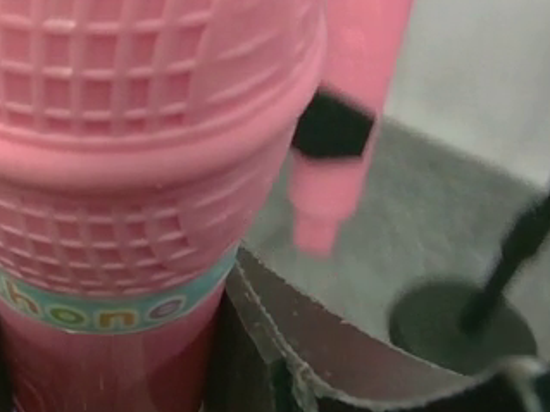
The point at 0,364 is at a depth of 103 mm.
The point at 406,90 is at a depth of 817 mm.
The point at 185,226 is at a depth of 74 mm.
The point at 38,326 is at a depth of 90 mm.
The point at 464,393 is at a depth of 44 mm.
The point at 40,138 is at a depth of 61 mm.
